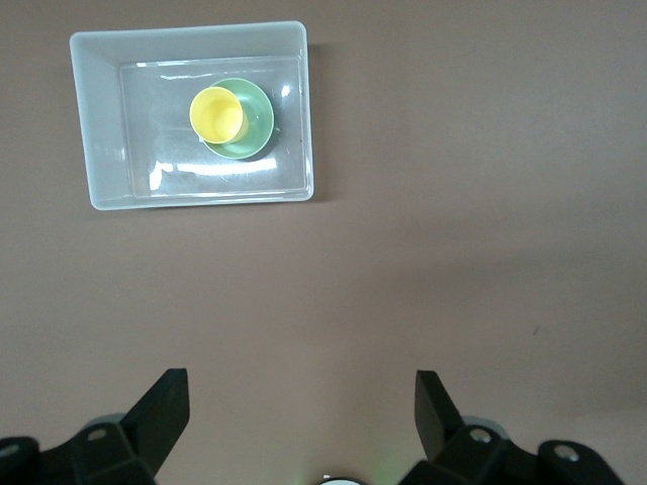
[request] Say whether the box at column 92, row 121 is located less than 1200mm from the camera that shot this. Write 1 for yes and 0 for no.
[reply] 1
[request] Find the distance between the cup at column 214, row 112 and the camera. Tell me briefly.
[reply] The cup at column 214, row 112 sits about 564mm away.
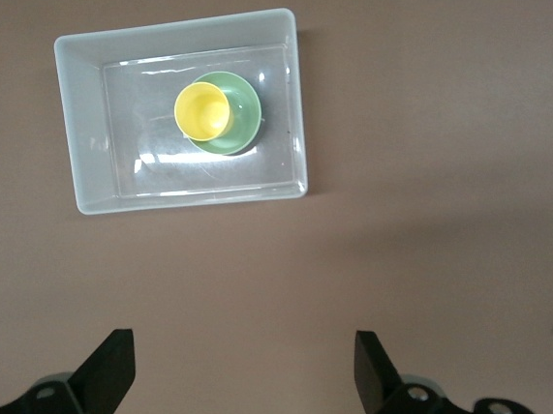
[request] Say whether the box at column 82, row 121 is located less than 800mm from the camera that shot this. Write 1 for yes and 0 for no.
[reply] 1
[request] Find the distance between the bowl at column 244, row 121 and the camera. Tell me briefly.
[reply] The bowl at column 244, row 121 sits about 542mm away.
